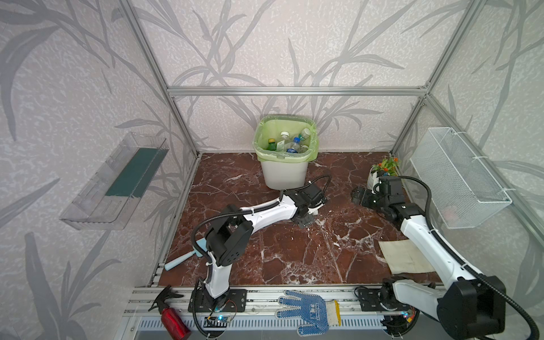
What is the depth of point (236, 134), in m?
1.19
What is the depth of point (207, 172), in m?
1.15
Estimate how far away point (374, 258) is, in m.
0.85
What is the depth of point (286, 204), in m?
0.61
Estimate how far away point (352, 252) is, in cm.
86.9
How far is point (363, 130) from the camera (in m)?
1.19
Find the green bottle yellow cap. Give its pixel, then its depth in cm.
(272, 146), 103.2 cm
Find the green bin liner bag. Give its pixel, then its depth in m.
(267, 127), 0.968 m
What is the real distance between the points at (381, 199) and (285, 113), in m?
0.64
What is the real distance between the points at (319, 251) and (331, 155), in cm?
57.7
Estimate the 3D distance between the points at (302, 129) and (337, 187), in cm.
35.9
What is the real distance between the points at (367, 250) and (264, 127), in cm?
68.8
